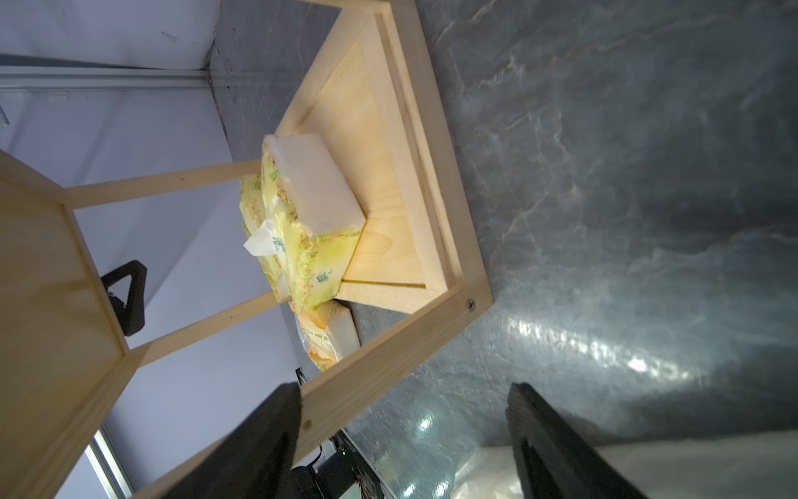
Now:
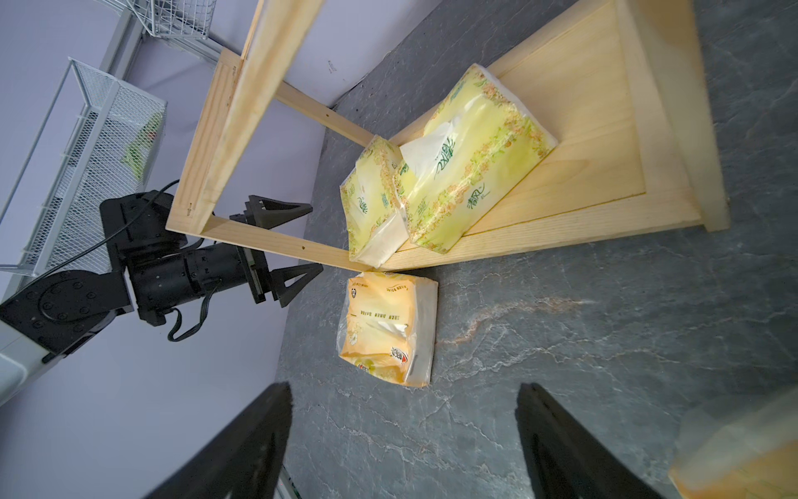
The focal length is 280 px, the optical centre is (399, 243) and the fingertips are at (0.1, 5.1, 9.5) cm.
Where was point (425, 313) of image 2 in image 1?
[341, 338]
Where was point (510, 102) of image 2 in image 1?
[297, 218]
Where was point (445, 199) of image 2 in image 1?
[298, 290]
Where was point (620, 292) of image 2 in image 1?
[443, 354]
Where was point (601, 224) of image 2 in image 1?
[410, 305]
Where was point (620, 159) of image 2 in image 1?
[408, 247]
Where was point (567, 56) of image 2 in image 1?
[348, 105]
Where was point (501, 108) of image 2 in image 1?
[292, 224]
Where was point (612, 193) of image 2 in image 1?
[410, 278]
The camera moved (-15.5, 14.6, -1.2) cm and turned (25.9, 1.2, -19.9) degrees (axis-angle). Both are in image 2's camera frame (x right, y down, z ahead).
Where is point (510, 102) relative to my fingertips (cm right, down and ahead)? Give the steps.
Match in image 1: (297, 218)
Lens distortion: small
Corrected for the turn = (297, 218) rotated by (-25.9, -1.2, 19.9) degrees = (279, 309)
Parallax in x = 279 − 510 = -231 px
Pixels from centre = 279 − 399 = -120 px
Depth = (focal length × move right − pixels from centre × move ahead) ÷ parallax = (280 × (-15.5) − (-120) × (-1.2)) ÷ (-231) = (-4340 − 144) ÷ (-231) = -4484 ÷ (-231) = 19.4 cm
Right of the camera ≈ 7.6 cm
Down from the camera ≈ -9.1 cm
From the fingertips = (right, down, depth) − fingertips = (7.6, -9.1, 19.4) − (0.1, 5.1, 9.5) = (7.5, -14.2, 9.9) cm
Between the fingers? no
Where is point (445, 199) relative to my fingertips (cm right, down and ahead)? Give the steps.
Match in image 1: (298, 290)
Lens distortion: small
Corrected for the turn = (298, 290) rotated by (-25.9, -1.2, 19.9) degrees = (237, 390)
Parallax in x = 237 − 445 = -208 px
Pixels from centre = 237 − 399 = -162 px
Depth = (focal length × move right − pixels from centre × move ahead) ÷ parallax = (280 × (-15.5) − (-162) × (-1.2)) ÷ (-208) = (-4340 − 194.4) ÷ (-208) = -4534.4 ÷ (-208) = 21.8 cm
Right of the camera ≈ 3.6 cm
Down from the camera ≈ -3.2 cm
From the fingertips = (right, down, depth) − fingertips = (3.6, -3.2, 21.8) − (0.1, 5.1, 9.5) = (3.5, -8.3, 12.3) cm
Between the fingers? no
